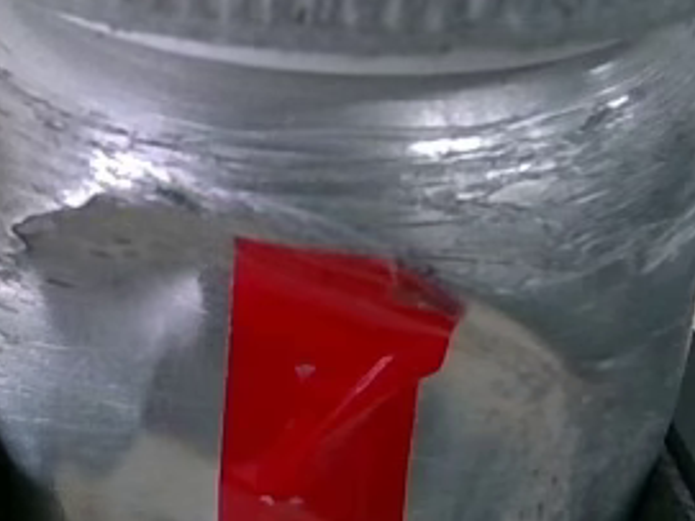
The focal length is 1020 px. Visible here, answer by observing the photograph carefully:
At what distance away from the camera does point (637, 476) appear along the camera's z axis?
2.78 inches

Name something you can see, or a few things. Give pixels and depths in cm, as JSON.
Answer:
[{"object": "jar", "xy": [314, 452], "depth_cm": 5.9}]

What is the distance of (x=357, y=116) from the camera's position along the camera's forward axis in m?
0.05

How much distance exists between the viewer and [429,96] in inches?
2.11

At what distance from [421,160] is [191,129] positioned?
0.48 inches

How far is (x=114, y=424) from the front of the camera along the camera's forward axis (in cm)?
6.0

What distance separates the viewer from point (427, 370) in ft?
0.19

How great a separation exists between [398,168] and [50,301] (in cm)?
2.2

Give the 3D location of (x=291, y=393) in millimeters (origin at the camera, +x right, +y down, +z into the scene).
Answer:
(-3, 8, 58)

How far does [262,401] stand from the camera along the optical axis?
0.191 ft

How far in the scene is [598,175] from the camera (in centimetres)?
5.9

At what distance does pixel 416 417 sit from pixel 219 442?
0.01 m

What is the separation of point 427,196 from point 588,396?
0.056 ft

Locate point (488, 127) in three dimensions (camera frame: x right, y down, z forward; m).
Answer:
(0.007, -0.007, 0.055)

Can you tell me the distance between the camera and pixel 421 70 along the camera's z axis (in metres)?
0.05
